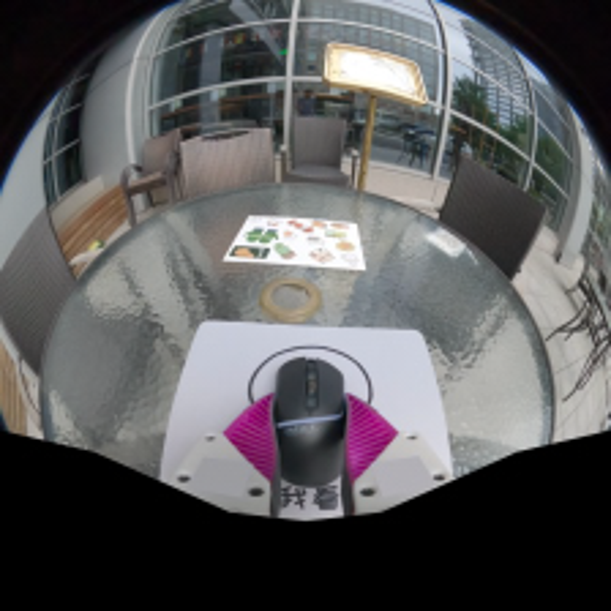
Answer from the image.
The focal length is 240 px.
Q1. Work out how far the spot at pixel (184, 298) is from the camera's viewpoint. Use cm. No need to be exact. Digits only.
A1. 29

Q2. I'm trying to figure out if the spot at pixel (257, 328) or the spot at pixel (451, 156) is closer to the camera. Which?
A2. spot at pixel (257, 328)

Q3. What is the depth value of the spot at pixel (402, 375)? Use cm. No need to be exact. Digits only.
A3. 23

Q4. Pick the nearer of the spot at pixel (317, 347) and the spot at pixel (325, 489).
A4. spot at pixel (325, 489)

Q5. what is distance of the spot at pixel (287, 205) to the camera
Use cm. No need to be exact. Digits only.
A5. 50

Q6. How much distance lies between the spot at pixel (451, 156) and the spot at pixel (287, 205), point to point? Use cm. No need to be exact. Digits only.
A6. 302

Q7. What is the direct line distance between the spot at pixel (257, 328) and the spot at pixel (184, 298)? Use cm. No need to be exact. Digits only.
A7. 12

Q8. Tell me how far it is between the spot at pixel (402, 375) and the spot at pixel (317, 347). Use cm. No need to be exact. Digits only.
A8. 9

